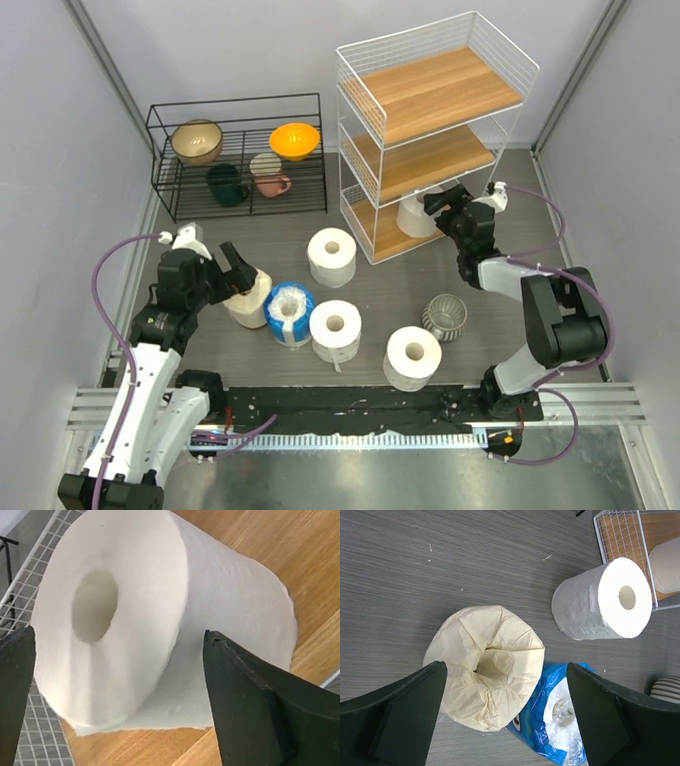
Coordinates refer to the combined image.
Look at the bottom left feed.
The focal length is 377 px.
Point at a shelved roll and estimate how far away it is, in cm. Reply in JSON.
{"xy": [199, 606], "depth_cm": 14.6}
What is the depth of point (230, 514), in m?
0.256
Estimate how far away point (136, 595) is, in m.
0.160
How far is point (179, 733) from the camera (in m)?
0.247
